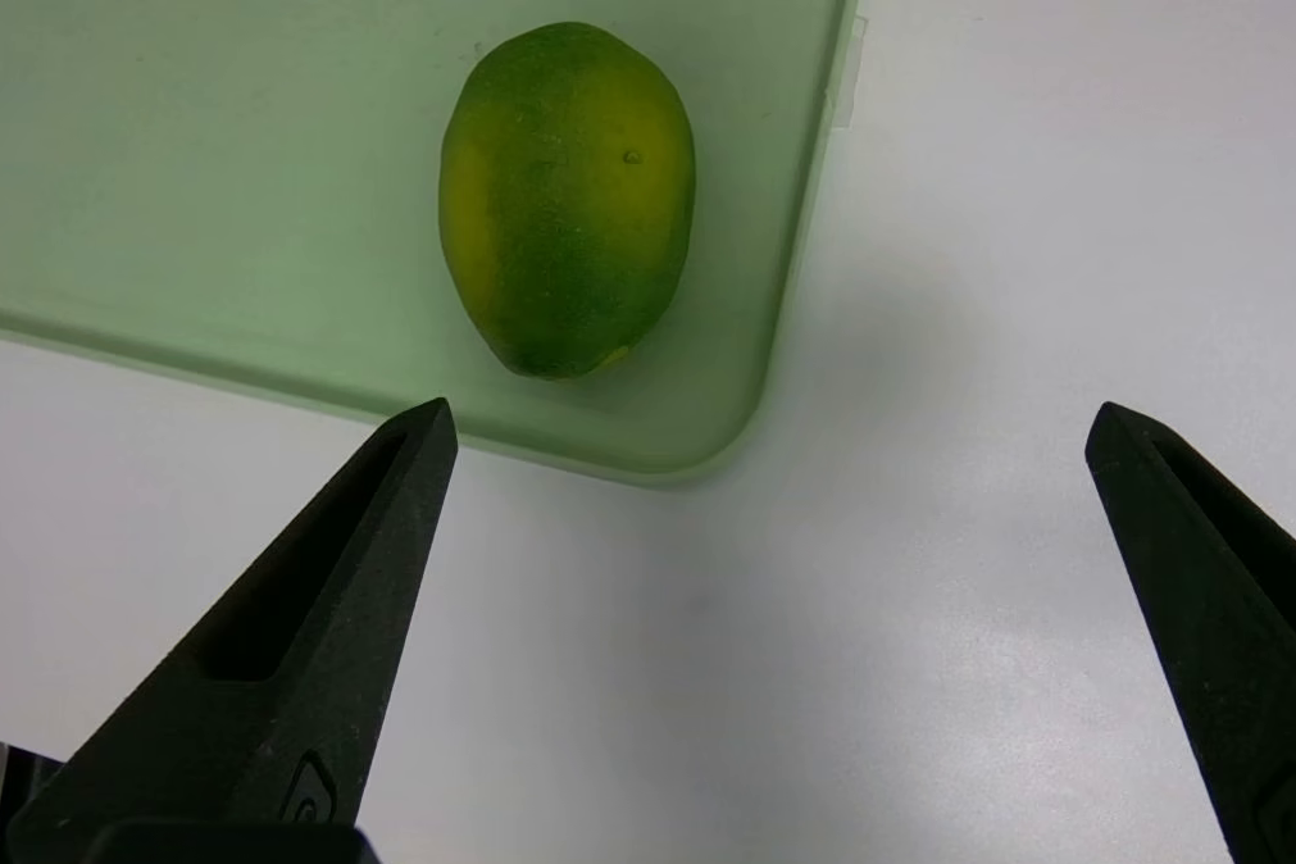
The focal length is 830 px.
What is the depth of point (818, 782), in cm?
24.3
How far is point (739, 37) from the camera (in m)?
0.23
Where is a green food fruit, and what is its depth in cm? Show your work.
Pixel: (567, 158)
Edges: (439, 201), (692, 201)
Size in pixels = 692 - 439 = 253 px
Physical size: about 5.9 cm
Distance = focal length * physical size / size in pixels = 830 * 5.9 / 253 = 19.4 cm
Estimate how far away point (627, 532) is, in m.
0.25
